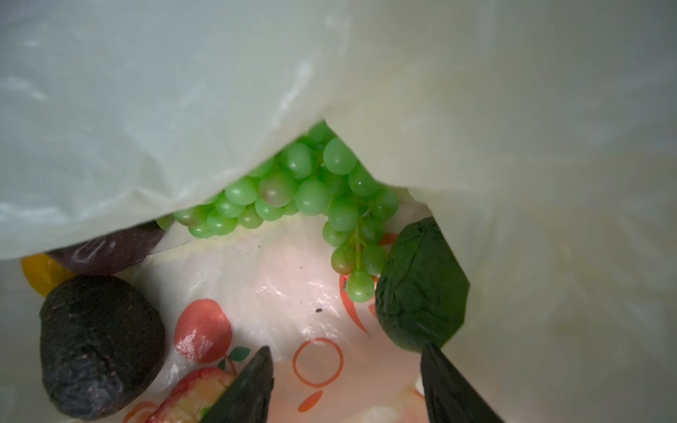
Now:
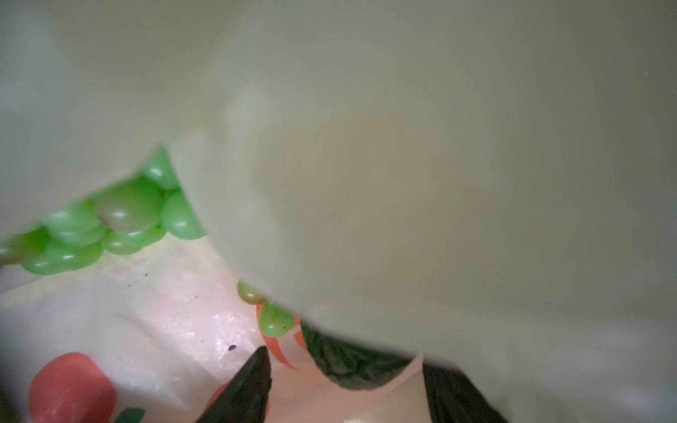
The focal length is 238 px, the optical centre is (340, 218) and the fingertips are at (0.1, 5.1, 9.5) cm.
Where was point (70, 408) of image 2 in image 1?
[200, 340]
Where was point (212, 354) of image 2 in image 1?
[302, 314]
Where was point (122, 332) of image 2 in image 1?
[239, 288]
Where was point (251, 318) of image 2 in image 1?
[336, 287]
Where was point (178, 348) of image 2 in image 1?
[275, 306]
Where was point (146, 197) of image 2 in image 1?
[287, 182]
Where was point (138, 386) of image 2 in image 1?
[248, 331]
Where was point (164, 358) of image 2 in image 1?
[266, 312]
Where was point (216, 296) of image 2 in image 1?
[310, 267]
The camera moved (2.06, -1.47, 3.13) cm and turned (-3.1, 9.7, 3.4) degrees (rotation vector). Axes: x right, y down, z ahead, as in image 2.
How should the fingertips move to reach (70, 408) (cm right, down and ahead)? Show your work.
In image 1: (200, 340)
Lens distortion: small
Without the rotation = (200, 340) rotated by (3.1, -9.7, -3.4) degrees = (153, 348)
Disparity in x = 153 - 70 = 83 px
Pixels from centre = 153 - 340 = -187 px
Depth = (focal length * move right - pixels from centre * move ahead) / disparity = (238 * 2.06 - (-187) * 3.13) / 83 = (490.28 - (-585.31)) / 83 = 1075.59 / 83 = 13.0 cm
Right of the camera ≈ -14.9 cm
Down from the camera ≈ 9.7 cm
From the fingertips = (right, down, depth) - fingertips = (-14.9, 9.7, 13.0) - (0.1, 5.1, 9.5) = (-15.0, 4.6, 3.5) cm
Between the fingers? no
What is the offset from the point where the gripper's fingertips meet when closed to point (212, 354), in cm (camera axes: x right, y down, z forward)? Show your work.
In image 1: (302, 314)
Lens distortion: small
Without the rotation = (302, 314) rotated by (3.1, -9.7, -3.4) degrees = (266, 306)
Disparity in x = 266 - 212 = 54 px
Pixels from centre = 266 - 340 = -74 px
Depth = (focal length * move right - pixels from centre * move ahead) / disparity = (238 * 2.06 - (-74) * 3.13) / 54 = (490.28 - (-231.62)) / 54 = 721.9 / 54 = 13.4 cm
Right of the camera ≈ -7.3 cm
Down from the camera ≈ 7.2 cm
From the fingertips = (right, down, depth) - fingertips = (-7.3, 7.2, 13.4) - (0.1, 5.1, 9.5) = (-7.4, 2.1, 3.9) cm
Between the fingers? no
